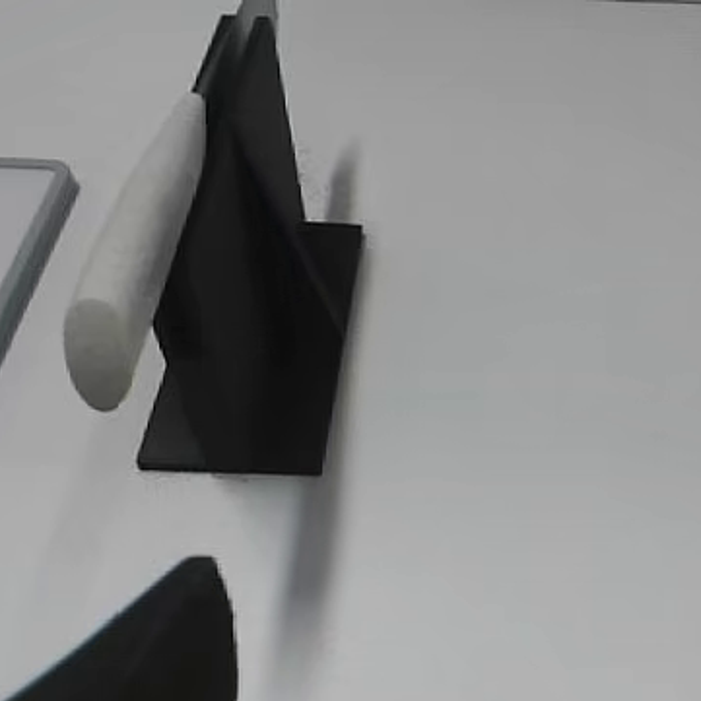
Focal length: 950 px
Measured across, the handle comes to 2 cm.
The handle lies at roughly 28 cm from the camera.
